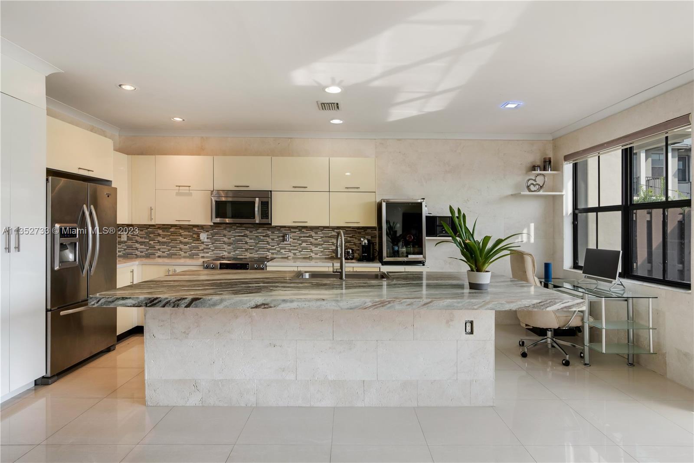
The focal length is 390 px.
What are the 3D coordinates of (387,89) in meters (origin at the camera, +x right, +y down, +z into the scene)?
(0.36, -1.26, 3.46)

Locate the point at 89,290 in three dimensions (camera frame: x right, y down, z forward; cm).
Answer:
(-238, 55, 359)

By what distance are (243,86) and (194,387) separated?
8.04ft

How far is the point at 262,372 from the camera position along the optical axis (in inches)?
105

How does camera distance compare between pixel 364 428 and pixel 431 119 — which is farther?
pixel 431 119

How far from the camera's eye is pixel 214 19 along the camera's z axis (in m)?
2.32

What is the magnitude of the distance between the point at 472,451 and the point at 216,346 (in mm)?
1723

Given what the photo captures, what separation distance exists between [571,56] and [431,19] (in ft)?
3.98

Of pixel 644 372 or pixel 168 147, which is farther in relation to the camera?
pixel 168 147

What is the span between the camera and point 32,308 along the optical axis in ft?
9.75

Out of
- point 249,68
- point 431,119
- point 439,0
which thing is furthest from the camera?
point 431,119

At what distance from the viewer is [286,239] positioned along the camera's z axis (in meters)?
5.12

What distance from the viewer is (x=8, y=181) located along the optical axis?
274 cm

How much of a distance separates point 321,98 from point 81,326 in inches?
119

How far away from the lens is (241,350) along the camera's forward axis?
2.65 m

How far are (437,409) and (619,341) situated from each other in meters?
2.52

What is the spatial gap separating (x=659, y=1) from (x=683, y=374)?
285 centimetres

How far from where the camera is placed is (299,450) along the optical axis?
2.18 metres

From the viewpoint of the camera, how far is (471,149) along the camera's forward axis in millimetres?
5121

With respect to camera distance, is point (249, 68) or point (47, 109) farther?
point (47, 109)

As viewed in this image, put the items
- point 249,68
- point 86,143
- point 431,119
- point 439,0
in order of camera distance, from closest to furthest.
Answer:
point 439,0, point 249,68, point 86,143, point 431,119

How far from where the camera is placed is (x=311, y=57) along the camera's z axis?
9.30ft

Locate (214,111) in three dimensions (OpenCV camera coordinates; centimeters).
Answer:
(-142, -128, 415)
